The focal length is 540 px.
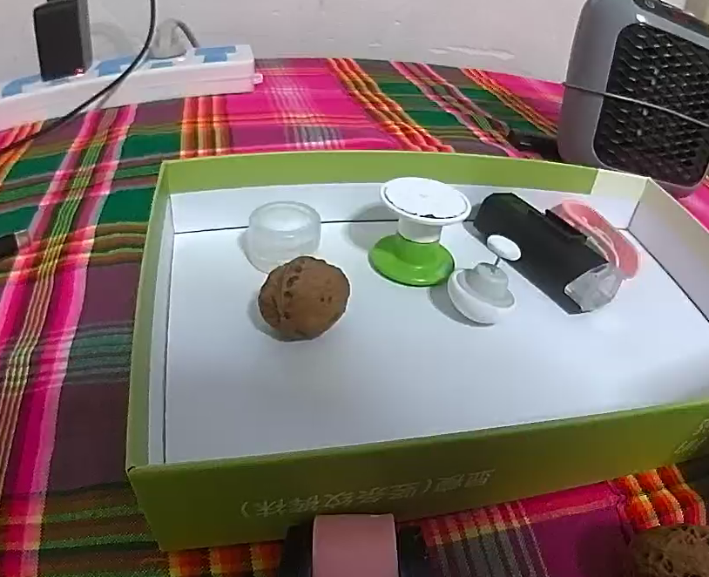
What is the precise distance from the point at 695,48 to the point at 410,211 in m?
0.241

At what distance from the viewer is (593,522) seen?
0.130 metres

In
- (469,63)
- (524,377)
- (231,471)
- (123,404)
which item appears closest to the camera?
(231,471)

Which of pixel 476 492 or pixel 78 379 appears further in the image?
pixel 78 379

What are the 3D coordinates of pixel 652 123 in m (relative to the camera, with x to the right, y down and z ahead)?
(0.181, -0.112, 0.288)

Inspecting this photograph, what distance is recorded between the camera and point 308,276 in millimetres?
165

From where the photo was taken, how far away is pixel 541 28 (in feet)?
1.876

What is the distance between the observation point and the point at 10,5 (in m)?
0.420

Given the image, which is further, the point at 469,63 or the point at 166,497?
the point at 469,63

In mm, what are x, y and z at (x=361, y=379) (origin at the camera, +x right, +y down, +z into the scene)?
(2, 28, 164)

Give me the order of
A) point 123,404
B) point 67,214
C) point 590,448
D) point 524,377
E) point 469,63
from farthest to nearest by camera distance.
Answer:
1. point 469,63
2. point 67,214
3. point 524,377
4. point 123,404
5. point 590,448

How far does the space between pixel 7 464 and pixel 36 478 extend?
1.2cm

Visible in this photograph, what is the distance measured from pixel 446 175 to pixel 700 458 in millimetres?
153

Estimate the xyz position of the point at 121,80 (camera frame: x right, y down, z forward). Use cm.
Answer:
(-17.0, -16.4, 35.7)

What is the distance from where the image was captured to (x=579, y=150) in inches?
12.19

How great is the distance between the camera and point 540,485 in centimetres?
13.0

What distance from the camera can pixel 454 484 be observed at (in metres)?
0.118

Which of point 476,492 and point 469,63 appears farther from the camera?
point 469,63

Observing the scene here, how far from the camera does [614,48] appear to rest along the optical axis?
0.268 meters

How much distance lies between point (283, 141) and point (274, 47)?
0.289 m

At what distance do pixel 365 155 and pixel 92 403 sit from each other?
0.141 metres

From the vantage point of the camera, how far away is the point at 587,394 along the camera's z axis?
0.169 m

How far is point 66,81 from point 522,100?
1.266ft
